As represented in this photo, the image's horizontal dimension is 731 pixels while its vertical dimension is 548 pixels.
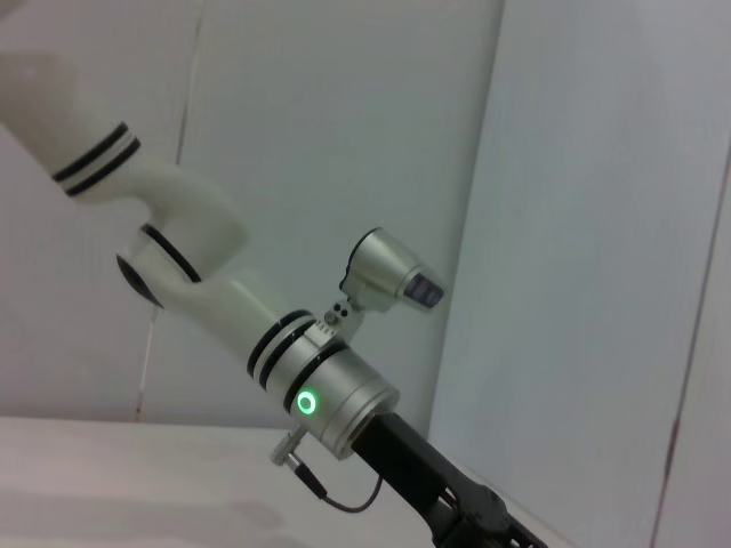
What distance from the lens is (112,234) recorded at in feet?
2.442

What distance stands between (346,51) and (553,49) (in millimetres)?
237

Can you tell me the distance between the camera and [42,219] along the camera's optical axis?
0.718 meters

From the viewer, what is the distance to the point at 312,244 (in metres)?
0.831

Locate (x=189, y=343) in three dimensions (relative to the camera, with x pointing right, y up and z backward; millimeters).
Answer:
(-210, -76, -792)

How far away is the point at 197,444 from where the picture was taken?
72.9 cm

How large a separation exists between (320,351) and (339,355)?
0.58 inches

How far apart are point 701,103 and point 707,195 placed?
0.084 meters

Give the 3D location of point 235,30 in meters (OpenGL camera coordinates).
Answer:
(-0.151, 0.271, -0.767)

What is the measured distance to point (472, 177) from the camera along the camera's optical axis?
897 mm

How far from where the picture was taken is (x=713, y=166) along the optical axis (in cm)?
58.3

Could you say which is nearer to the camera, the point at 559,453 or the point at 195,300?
the point at 195,300

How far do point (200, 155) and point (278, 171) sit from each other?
89 mm

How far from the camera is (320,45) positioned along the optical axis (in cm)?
80.6

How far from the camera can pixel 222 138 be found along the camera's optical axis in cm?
77.5

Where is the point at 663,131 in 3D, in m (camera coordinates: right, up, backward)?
(0.263, 0.132, -0.635)

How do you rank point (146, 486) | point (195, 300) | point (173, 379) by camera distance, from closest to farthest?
point (195, 300) → point (146, 486) → point (173, 379)

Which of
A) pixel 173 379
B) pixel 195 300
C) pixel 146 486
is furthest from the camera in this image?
pixel 173 379

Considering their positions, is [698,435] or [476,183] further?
[476,183]

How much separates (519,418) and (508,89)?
1.291 feet

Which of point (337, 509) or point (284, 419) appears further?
point (284, 419)

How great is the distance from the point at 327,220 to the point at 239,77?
191mm

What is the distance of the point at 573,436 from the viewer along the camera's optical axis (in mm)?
673
